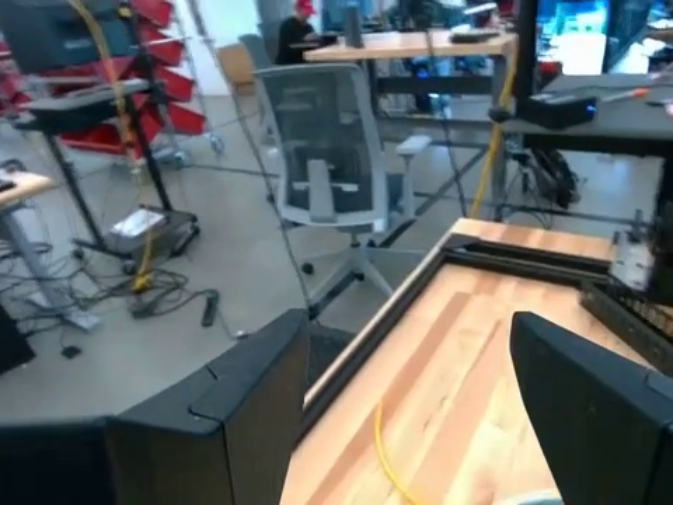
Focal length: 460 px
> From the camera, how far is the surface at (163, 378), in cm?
about 196.7 cm
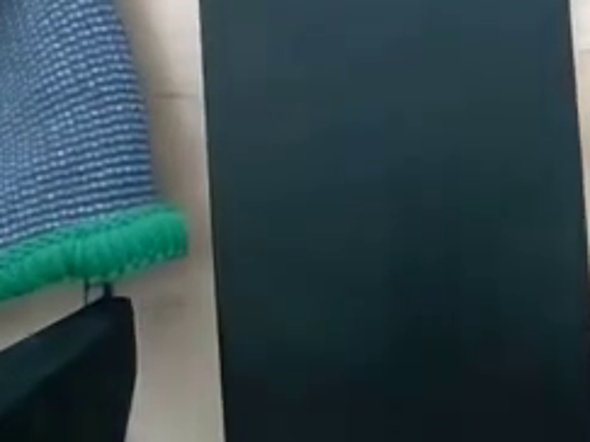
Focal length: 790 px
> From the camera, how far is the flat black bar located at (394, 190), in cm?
about 11.0 cm
